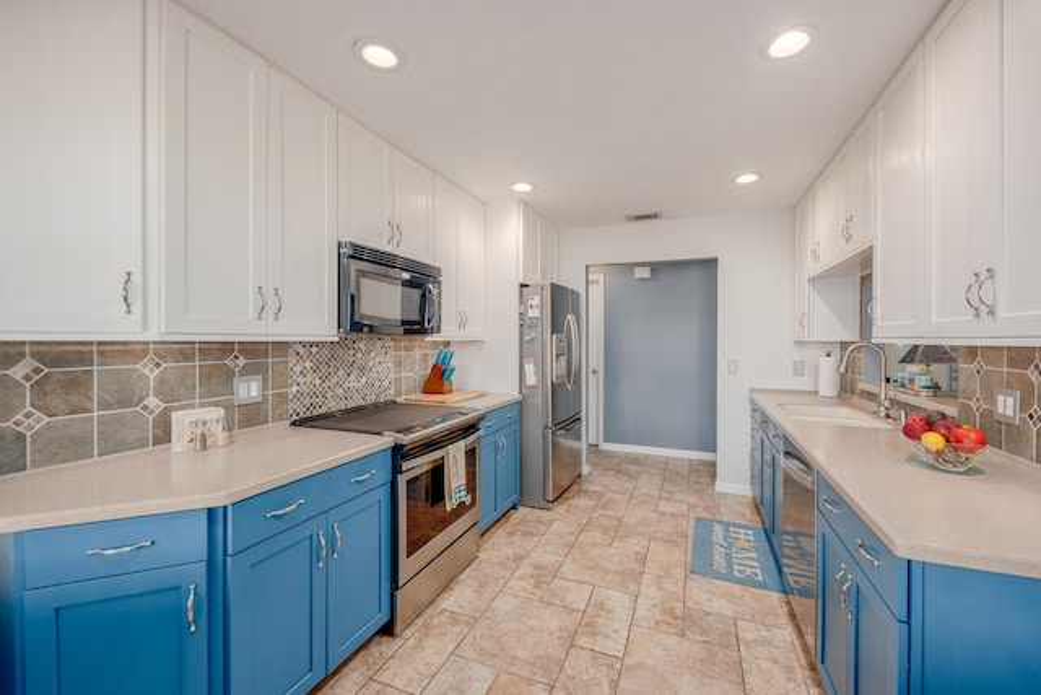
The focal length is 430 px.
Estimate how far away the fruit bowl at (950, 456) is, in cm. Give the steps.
Endpoints: (912, 453), (982, 468)
True size ~ 23.2 cm
Size in pixels = sqrt((982 - 912)**2 + (468 - 453)**2) = 72 px
Distance = focal length * true size / size in pixels = 430 * 23.2 / 72 = 138.6 cm
